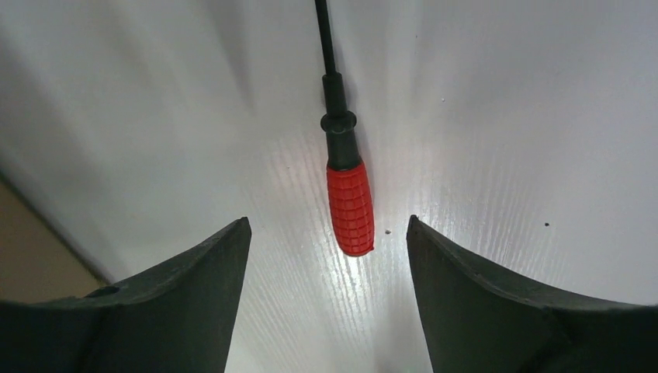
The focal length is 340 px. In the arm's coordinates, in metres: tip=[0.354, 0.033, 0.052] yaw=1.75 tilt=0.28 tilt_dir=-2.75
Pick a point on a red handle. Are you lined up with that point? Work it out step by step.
Red handle: at (350, 204)
Where the gripper would land: (330, 195)
Offset right in the image ≈ 0.011 m
Offset up in the image ≈ -0.003 m
Image right, in the arm's axes = (cos(yaw), sin(yaw)) = (cos(1.75), sin(1.75)) = (-0.178, 0.984)
Image up, in the arm's axes = (-sin(yaw), cos(yaw)) = (-0.984, -0.178)
Move = offset right × image right + offset up × image up = 0.011 × (-0.178, 0.984) + (-0.003) × (-0.984, -0.178) = (0.001, 0.011) m
Target = tip + move = (0.354, 0.033) + (0.001, 0.011) = (0.355, 0.044) m
Length of the move = √(0.001² + 0.011²) = 0.011 m
Lined up (within 0.02 m)? 0.011 < 0.02, so yes
